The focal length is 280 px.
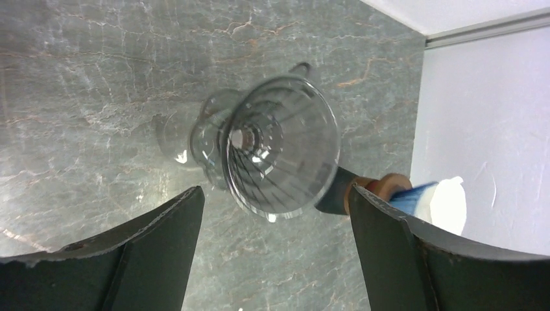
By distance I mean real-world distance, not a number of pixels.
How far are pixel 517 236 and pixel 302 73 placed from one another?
1.819 ft

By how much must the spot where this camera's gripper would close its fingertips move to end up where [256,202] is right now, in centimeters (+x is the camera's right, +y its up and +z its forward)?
(-1.5, -1.6, 5.9)

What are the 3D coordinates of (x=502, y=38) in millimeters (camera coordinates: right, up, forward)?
(480, 253, 595)

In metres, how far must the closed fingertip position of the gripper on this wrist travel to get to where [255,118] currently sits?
0.102

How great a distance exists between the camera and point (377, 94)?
1.931ft

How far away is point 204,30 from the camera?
1.193ft

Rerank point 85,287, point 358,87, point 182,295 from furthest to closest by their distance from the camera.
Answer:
1. point 358,87
2. point 182,295
3. point 85,287

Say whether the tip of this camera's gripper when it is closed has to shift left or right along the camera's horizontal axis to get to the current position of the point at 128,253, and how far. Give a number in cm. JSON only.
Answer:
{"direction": "left", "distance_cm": 3.7}

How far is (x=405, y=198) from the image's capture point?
0.375m

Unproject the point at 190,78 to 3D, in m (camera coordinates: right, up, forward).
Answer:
(-0.115, 0.100, 0.360)

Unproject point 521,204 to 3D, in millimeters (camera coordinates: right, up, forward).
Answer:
(494, -99, 567)

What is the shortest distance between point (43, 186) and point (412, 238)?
1.145ft

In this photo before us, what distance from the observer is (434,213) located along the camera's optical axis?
1.088ft

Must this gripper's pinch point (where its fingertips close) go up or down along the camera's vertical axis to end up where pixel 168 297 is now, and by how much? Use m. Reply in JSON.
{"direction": "down", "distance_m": 0.032}

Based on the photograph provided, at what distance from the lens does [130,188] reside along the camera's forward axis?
0.333 m

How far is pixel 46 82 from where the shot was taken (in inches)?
10.93

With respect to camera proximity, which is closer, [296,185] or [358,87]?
[296,185]

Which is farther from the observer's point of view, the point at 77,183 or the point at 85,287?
the point at 77,183

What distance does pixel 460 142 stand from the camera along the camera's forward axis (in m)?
0.660

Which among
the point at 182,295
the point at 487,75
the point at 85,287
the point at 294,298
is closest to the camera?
the point at 85,287

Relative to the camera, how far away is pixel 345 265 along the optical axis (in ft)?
1.938

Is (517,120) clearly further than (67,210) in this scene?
Yes

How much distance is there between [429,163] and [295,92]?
0.632 m

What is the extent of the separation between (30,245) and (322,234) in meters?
0.427

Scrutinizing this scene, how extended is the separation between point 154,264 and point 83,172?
0.917 feet

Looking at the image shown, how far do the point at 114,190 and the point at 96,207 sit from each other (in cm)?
2.6

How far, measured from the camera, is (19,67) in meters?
0.265
